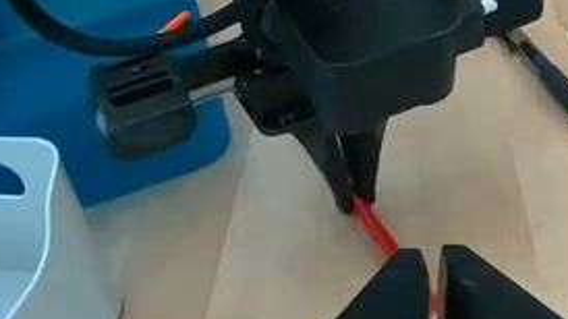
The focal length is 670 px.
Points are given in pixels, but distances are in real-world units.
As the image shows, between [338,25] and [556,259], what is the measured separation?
0.137 m

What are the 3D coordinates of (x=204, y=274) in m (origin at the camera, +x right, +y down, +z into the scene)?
(-0.035, 0.053, 0.314)

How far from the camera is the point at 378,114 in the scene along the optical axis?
0.703 ft

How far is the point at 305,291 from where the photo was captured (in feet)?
0.949

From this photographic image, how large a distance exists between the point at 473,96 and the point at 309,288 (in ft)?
0.492

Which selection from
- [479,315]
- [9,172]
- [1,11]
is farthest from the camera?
[1,11]

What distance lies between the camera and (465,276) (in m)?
0.088

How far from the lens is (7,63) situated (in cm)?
53.3

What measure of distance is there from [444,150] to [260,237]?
4.03 inches

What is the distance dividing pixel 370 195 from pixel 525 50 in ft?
0.456

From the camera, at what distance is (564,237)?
27.3cm

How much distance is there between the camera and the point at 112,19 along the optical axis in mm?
548

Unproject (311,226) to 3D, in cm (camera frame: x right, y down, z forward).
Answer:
(1.4, 3.2, 31.9)

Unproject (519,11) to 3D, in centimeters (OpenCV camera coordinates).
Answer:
(9.7, -6.1, 26.6)

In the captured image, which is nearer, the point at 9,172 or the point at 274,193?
the point at 9,172

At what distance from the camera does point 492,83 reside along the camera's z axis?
367 mm

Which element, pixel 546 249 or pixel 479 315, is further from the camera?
pixel 546 249

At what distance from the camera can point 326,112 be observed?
21.5cm

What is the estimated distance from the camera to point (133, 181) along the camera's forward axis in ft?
1.211

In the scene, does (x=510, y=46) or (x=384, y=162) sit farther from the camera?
(x=510, y=46)

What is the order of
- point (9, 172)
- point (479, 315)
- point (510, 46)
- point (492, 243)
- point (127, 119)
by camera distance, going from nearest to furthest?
point (479, 315) → point (127, 119) → point (492, 243) → point (9, 172) → point (510, 46)

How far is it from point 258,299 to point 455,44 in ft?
0.471

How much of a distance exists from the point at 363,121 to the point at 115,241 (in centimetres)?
18.0
